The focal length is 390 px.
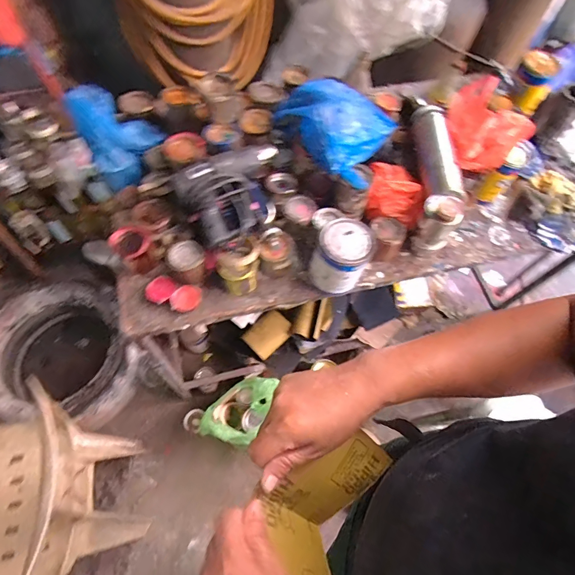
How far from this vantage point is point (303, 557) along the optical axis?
15.04 inches

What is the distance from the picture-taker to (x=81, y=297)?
4.562 ft

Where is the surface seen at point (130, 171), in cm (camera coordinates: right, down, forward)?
(-35.1, -26.1, 86.5)

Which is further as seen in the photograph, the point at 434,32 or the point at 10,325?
the point at 10,325

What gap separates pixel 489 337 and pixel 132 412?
1239mm

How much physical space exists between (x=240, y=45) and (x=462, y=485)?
3.896 ft

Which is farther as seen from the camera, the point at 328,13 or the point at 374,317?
the point at 374,317

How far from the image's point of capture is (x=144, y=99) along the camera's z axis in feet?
3.13

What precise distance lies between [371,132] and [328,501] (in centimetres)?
70.1

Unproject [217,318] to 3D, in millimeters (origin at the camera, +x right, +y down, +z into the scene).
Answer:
(-143, 63, 792)

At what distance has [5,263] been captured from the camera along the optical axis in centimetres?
149.4

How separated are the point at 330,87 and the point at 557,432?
0.77 m

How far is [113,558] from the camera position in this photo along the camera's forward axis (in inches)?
46.49

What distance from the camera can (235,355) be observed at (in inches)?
55.96

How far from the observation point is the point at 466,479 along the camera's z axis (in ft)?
1.04

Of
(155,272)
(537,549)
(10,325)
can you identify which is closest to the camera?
(537,549)

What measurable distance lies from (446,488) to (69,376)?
149.3cm

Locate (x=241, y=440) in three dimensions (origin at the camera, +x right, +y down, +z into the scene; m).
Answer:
(-0.139, 0.460, 1.161)

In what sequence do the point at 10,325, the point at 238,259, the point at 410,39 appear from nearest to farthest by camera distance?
the point at 238,259 → the point at 410,39 → the point at 10,325

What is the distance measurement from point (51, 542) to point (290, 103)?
1105 mm

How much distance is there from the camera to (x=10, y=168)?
1200 mm

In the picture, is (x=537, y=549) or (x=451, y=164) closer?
(x=537, y=549)

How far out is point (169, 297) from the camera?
0.76 m
